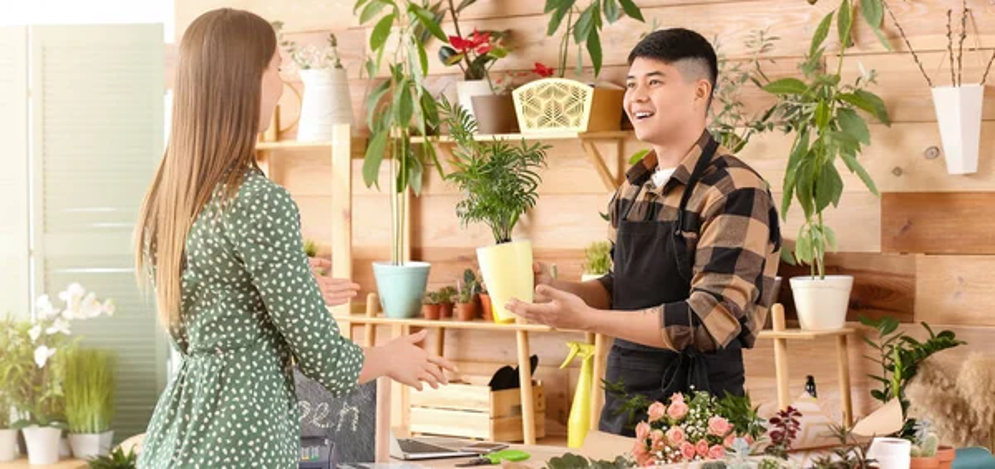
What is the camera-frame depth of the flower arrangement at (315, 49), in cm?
461.3
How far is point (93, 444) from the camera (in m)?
4.895
